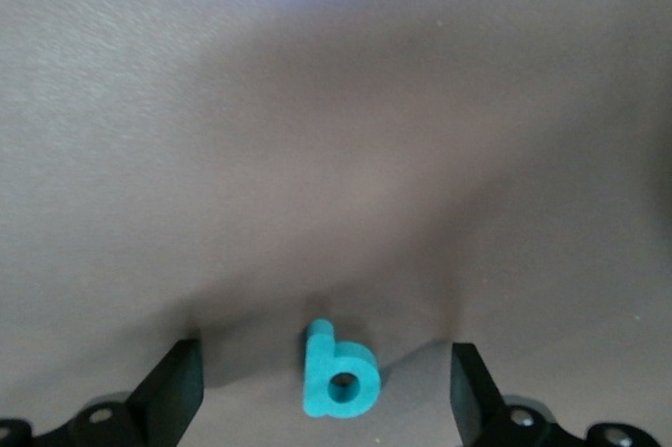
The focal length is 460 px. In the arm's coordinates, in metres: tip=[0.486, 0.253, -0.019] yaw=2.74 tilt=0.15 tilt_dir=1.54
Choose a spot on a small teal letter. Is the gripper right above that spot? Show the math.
Small teal letter: at (332, 359)
Going straight down, the gripper lands at: (330, 356)
Offset right in the image ≈ 0.000 m
Offset up in the image ≈ 0.012 m
Image right, in the arm's axes = (cos(yaw), sin(yaw)) = (cos(2.74), sin(2.74)) = (-0.920, 0.391)
Image up, in the arm's axes = (-sin(yaw), cos(yaw)) = (-0.391, -0.920)
Move = offset right × image right + offset up × image up = 0.000 × (-0.920, 0.391) + 0.012 × (-0.391, -0.920) = (-0.005, -0.011) m
Goal = tip + move = (0.486, 0.253) + (-0.005, -0.011) = (0.481, 0.242) m
Length of the move = √((-0.005)² + (-0.011)²) = 0.012 m
Lined up (within 0.02 m)? 0.012 < 0.02, so yes
